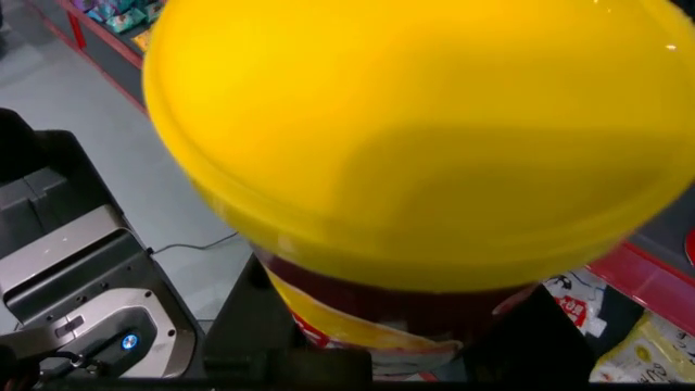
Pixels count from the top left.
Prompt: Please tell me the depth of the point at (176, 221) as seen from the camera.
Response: 4.6 feet

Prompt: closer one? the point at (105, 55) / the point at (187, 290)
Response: The point at (187, 290)

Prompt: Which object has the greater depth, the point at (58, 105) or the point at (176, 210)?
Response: The point at (58, 105)

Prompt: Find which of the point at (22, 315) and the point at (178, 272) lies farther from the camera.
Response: The point at (178, 272)

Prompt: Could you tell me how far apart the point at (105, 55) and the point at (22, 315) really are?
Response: 6.0 feet

